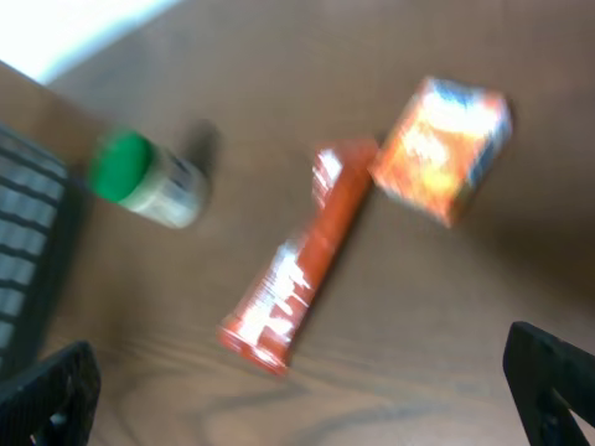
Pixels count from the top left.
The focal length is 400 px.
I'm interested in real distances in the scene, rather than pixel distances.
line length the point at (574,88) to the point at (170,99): 409 millimetres.
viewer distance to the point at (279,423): 269 millimetres.
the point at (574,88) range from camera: 234 millimetres.
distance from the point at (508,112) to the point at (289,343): 208 millimetres.
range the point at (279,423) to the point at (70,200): 401 millimetres.
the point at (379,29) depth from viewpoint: 333 millimetres.
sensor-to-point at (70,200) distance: 506 millimetres.
